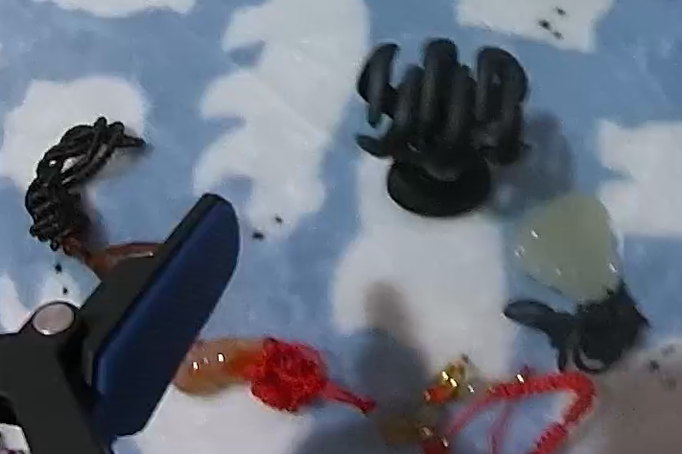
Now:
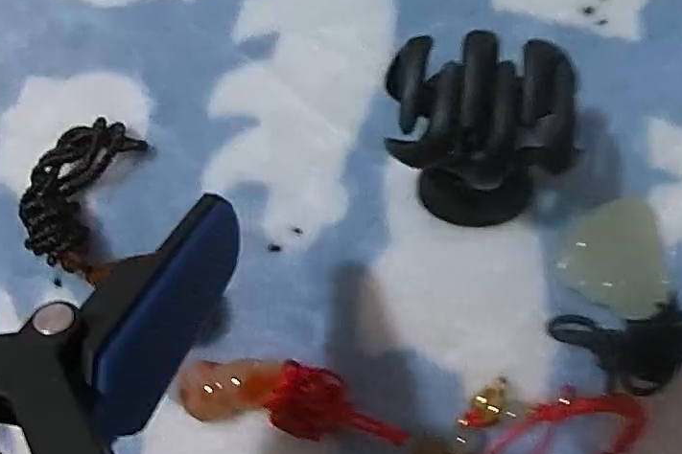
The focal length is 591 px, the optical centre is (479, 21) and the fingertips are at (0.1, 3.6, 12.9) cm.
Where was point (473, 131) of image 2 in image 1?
[433, 129]
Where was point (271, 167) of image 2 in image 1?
[258, 163]
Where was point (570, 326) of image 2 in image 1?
[526, 309]
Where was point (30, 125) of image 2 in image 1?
[35, 124]
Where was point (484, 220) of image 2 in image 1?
[448, 212]
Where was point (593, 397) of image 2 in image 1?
[547, 375]
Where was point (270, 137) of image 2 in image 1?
[256, 136]
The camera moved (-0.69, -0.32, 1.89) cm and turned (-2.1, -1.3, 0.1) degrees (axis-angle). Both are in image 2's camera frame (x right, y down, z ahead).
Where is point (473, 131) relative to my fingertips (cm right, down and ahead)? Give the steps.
Same point in image 1: (433, 129)
Lens distortion: small
With the camera's turn undone = (433, 129) rotated by (2.1, 1.3, -0.1) degrees = (447, 107)
Shift in x = 447 - 473 = -26 px
Pixels from centre = 447 - 479 = -32 px
Depth = (focal length × move right - pixels from centre × move ahead) / shift = (591 × (-0.69) - (-32) × 1.89) / (-26) = (-407.79 - (-60.48)) / (-26) = -347.31 / (-26) = 13.4 cm
Right of the camera = (x - centre x) × depth / focal length = (473 - 479) × 13.4 / 591 = -0.1 cm
Down from the camera = (y - centre y) × depth / focal length = (131 - 21) × 13.4 / 591 = 2.5 cm
From the fingertips = (right, down, depth) - fingertips = (-0.1, 2.5, 13.4) - (0.1, 3.6, 12.9) = (-0.2, -1.1, 0.5) cm
Is that point where the fingertips would close? maybe
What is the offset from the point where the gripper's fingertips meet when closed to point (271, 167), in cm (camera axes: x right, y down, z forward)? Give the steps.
Same point in image 1: (258, 163)
Lens distortion: noticeable, but triangulation still works here
With the camera's turn undone = (258, 163) rotated by (2.1, 1.3, -0.1) degrees = (275, 140)
Shift in y = 140 - 167 = -27 px
Pixels from centre = 140 - 21 = 119 px
Depth = (focal length × move down - pixels from centre × move ahead) / shift = (591 × (-0.32) - 119 × 1.89) / (-27) = (-189.12 - 224.91) / (-27) = -414.03 / (-27) = 15.3 cm
Right of the camera ≈ -5.8 cm
Down from the camera ≈ 4.0 cm
From the fingertips = (right, down, depth) - fingertips = (-5.8, 4.0, 15.3) - (0.1, 3.6, 12.9) = (-5.9, 0.4, 2.4) cm
Is that point where the fingertips would close? no
